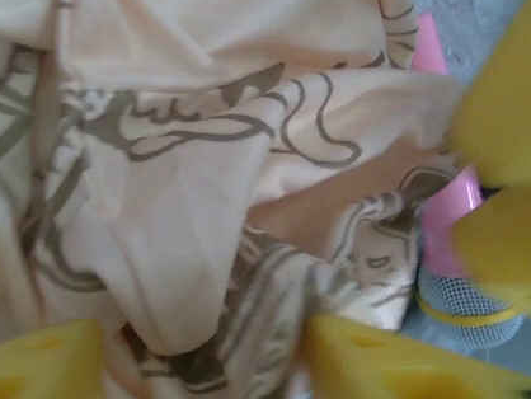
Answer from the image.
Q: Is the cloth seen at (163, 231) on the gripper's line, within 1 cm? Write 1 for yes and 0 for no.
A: 0
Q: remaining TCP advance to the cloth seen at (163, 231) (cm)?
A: 0.7 cm
